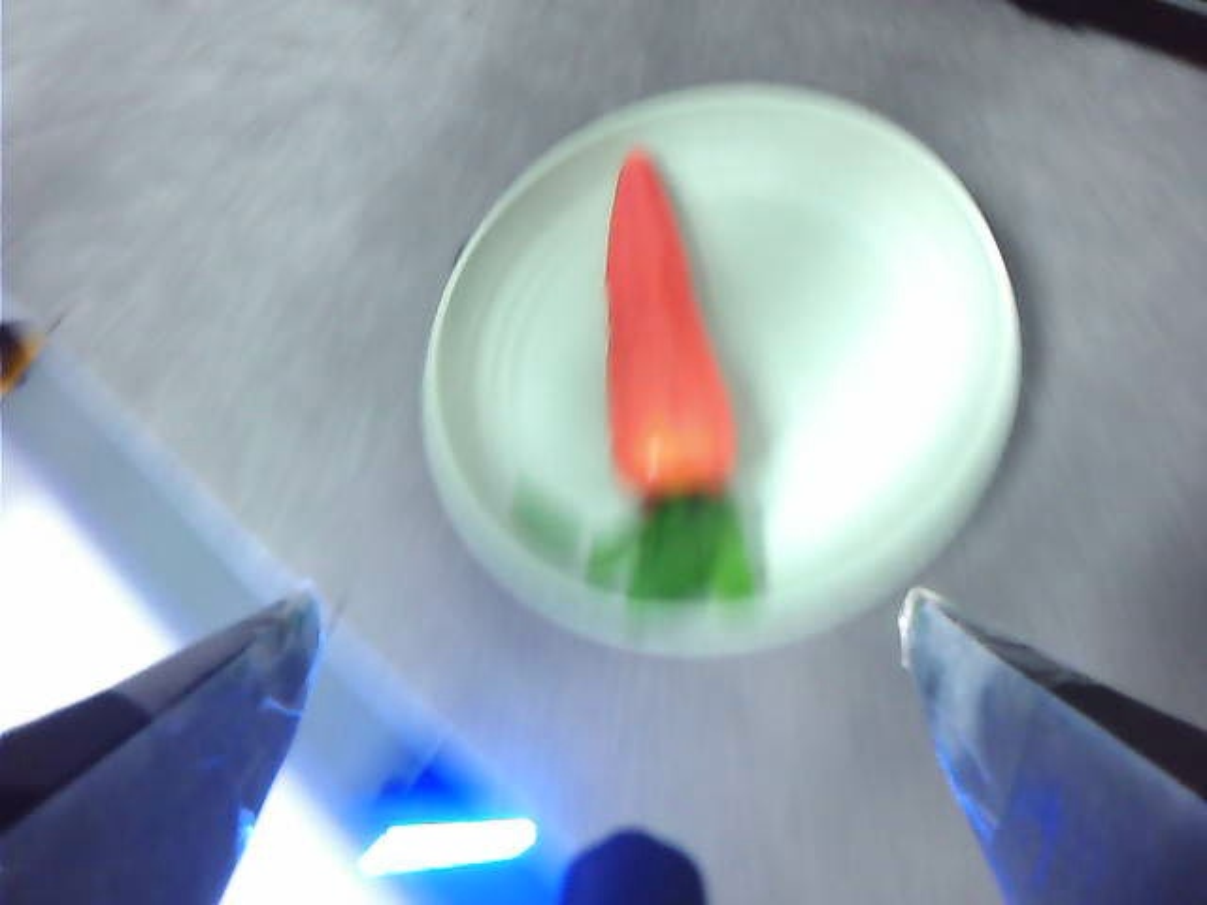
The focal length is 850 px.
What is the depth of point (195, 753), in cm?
7.7
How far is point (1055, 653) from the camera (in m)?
0.256
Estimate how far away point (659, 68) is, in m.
0.350
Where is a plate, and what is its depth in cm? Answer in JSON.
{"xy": [868, 340], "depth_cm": 29.4}
